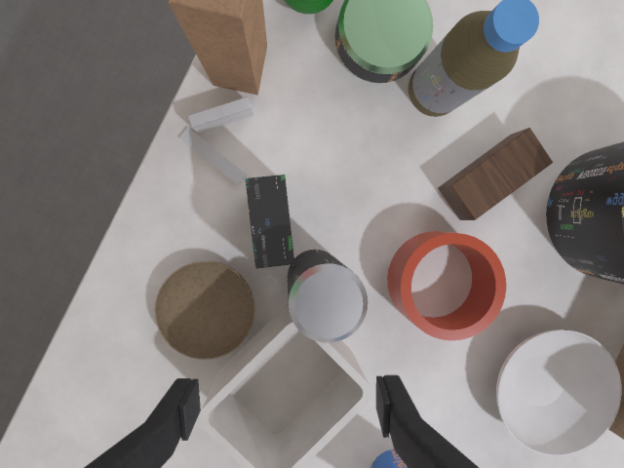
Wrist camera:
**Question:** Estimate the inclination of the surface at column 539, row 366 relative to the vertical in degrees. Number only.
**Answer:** 90

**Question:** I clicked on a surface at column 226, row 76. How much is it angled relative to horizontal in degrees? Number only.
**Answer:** 90

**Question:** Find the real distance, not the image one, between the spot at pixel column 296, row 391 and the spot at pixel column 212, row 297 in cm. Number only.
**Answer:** 12.1

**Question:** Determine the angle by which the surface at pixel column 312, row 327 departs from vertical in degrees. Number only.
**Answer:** 89

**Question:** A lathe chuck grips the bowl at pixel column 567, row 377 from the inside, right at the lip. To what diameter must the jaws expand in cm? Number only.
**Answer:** 11.7

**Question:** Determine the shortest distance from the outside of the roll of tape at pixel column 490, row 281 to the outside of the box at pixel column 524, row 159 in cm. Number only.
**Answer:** 1.6

